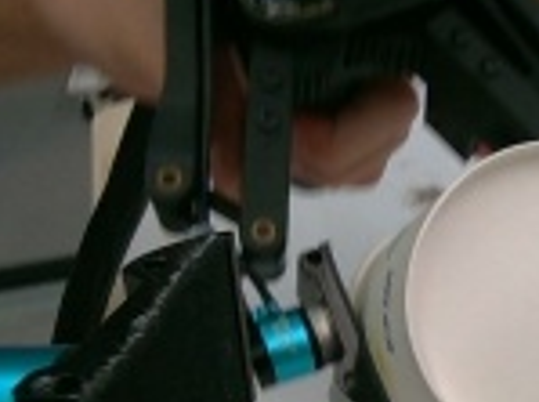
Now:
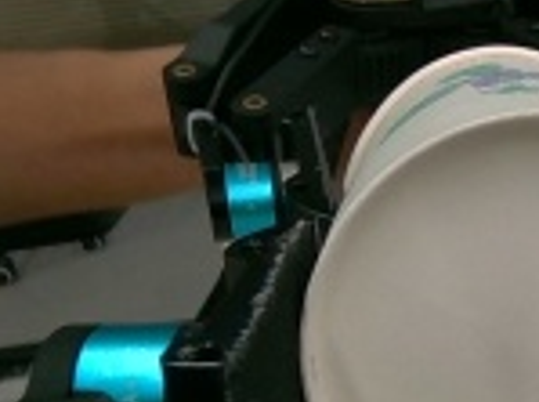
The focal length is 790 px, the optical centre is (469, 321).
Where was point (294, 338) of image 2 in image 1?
moved
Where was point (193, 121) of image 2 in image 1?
moved
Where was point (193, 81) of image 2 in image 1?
moved
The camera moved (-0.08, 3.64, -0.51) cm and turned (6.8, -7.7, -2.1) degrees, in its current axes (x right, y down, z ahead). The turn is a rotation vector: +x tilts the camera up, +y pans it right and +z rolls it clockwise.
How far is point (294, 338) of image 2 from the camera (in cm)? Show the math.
In image 1: it moved, so can't triangulate
Depth by eye ≈ 8.8 cm
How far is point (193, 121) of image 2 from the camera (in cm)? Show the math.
In image 1: it moved, so can't triangulate
Depth by eye ≈ 17.3 cm
